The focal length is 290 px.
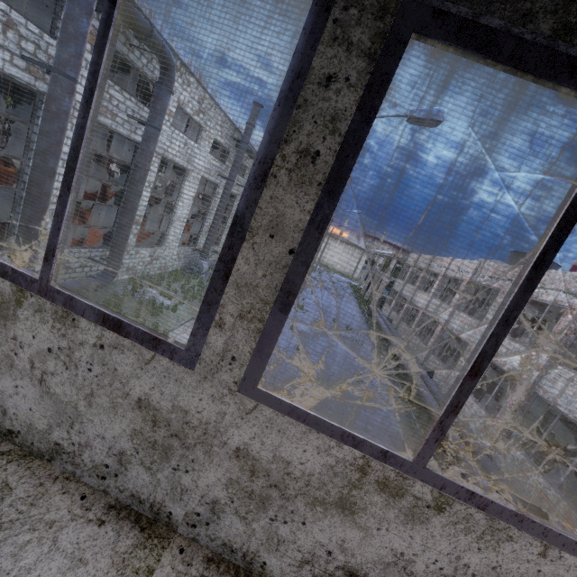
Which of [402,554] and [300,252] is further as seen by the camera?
[402,554]

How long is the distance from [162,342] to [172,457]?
0.54 m

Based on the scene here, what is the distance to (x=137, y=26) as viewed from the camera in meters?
9.26

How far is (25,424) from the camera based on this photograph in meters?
1.42

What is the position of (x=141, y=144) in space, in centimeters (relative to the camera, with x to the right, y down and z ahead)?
(-608, -593, 1189)

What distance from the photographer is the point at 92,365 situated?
130 centimetres

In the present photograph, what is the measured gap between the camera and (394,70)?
96 centimetres

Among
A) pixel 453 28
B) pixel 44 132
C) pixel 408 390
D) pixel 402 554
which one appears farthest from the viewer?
pixel 408 390

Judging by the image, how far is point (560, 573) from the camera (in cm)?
112

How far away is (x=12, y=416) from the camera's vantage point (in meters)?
1.42

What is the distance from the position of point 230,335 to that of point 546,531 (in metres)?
1.44

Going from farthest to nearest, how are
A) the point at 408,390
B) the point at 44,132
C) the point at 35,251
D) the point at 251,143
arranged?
the point at 251,143, the point at 408,390, the point at 35,251, the point at 44,132

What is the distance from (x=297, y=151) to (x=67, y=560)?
1.81 m

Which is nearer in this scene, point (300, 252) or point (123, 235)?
point (300, 252)

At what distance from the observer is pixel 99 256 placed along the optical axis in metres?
13.6

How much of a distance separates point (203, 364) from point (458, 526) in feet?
4.00

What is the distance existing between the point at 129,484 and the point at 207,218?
75.1 ft

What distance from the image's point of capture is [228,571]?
1.31 metres

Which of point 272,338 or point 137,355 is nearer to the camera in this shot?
point 272,338

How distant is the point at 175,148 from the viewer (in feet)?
50.5

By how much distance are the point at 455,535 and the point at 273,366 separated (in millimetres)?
12659

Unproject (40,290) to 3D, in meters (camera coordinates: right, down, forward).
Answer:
(-1.11, 0.01, 1.29)

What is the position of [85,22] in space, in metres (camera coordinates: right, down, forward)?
(-5.45, -7.12, 7.74)
